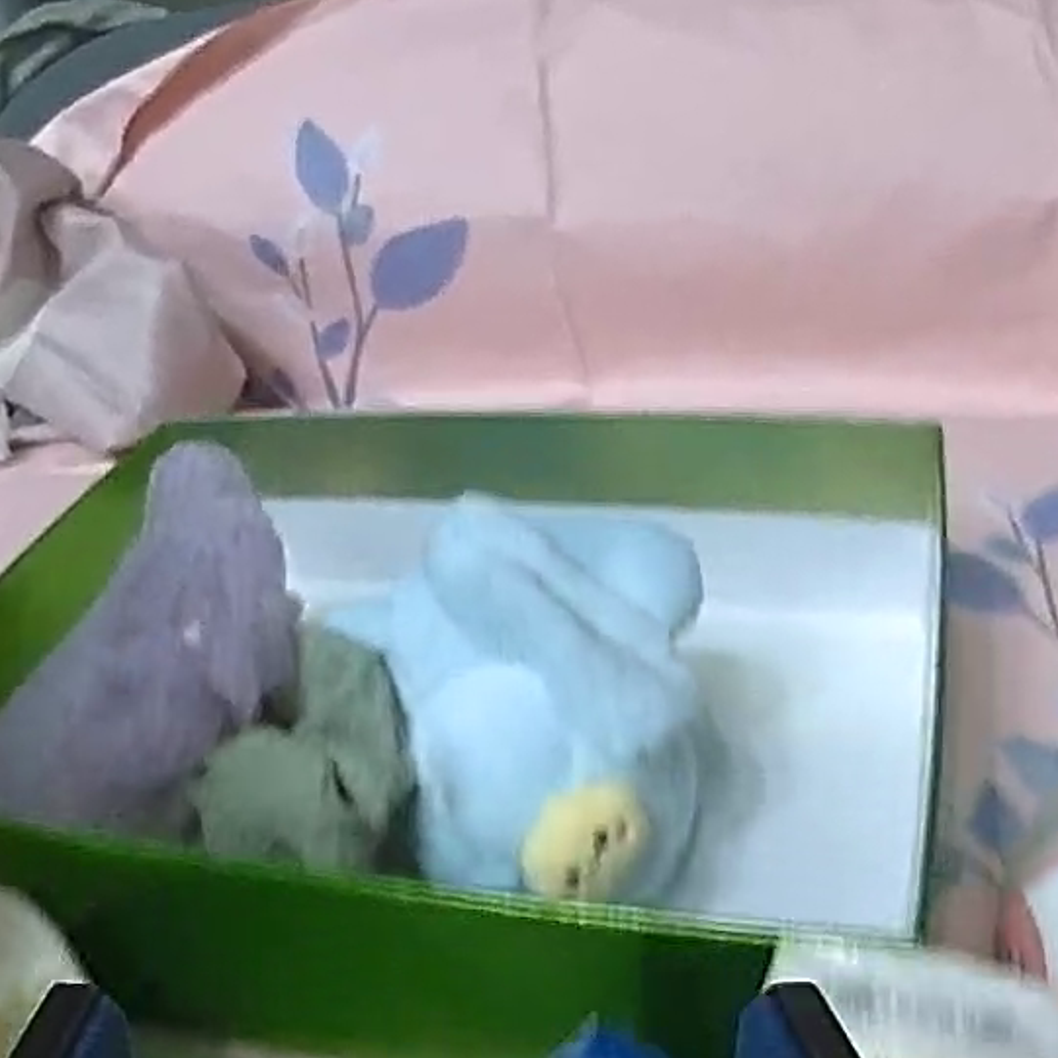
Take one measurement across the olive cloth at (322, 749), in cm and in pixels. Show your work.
Actual span ≈ 4.1 cm
Edge pixels: (238, 732), (412, 769)
Span in pixels = √((412 - 238)² + (769 - 732)²) = 178 px
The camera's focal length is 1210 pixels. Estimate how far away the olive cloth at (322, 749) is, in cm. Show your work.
Depth = focal length · actual span / span in pixels = 1210 · 4.1 / 178 = 27.9 cm
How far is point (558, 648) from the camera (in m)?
0.264
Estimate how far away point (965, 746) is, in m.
0.315
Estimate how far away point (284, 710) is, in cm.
28.8
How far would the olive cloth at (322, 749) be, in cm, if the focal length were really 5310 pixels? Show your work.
Depth = focal length · actual span / span in pixels = 5310 · 4.1 / 178 = 122.3 cm
